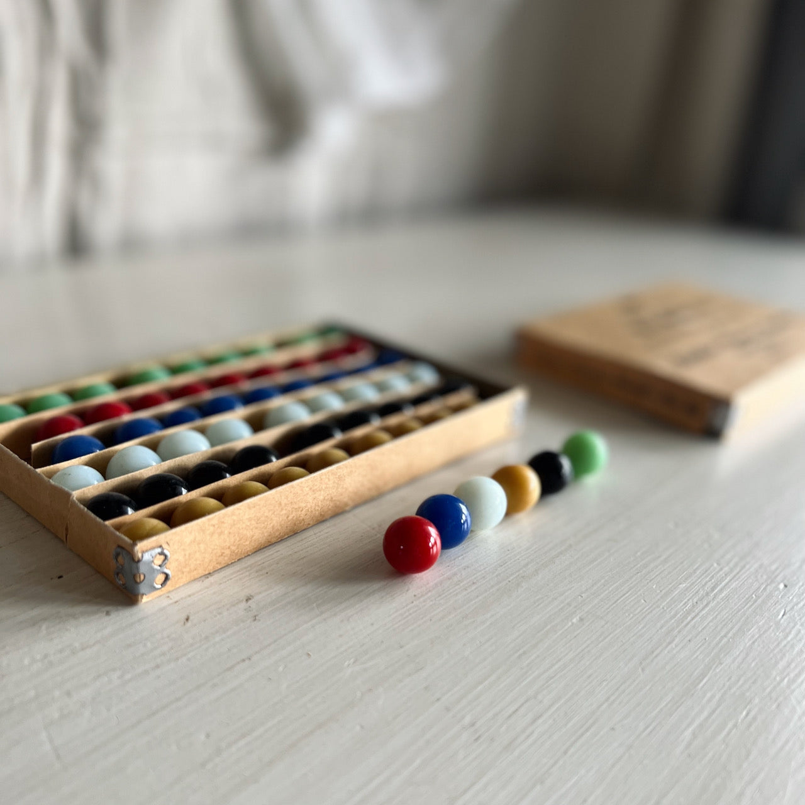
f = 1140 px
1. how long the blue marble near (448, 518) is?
1.4cm.
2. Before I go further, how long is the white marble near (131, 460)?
1.3cm.
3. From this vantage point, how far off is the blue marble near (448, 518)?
29.1cm.
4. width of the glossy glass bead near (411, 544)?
1.4cm.
